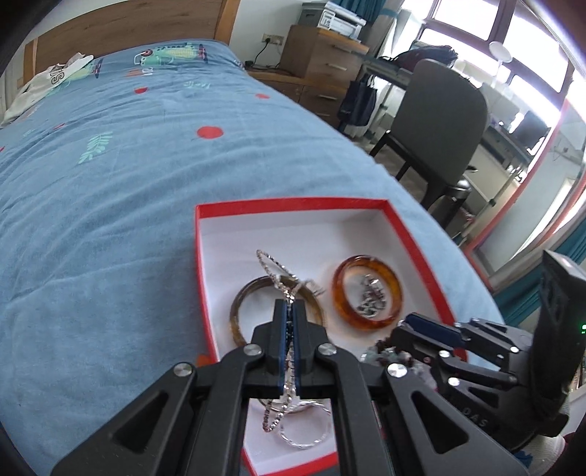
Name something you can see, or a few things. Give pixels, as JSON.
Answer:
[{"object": "silver chain", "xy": [273, 264]}]

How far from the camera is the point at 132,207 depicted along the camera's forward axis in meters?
0.186

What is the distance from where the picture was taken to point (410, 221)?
11.54 inches

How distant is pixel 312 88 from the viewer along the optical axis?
4.246 ft

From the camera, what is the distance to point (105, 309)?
0.124 m

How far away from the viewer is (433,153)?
72.4 cm

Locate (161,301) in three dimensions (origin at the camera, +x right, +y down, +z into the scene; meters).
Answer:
(-0.097, 0.042, 0.146)

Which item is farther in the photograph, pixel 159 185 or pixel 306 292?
pixel 159 185

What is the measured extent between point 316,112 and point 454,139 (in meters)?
1.145

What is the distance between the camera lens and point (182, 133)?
11.60 inches

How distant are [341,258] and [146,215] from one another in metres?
0.199

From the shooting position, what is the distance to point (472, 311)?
22.0 centimetres

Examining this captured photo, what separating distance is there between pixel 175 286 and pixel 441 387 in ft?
0.651

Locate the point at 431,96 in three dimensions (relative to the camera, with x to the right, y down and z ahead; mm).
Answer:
(567, -601, 612)

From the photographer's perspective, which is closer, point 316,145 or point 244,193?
point 244,193

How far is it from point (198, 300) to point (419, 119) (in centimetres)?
100.5

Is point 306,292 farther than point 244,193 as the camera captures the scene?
No

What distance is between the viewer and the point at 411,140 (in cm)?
78.9
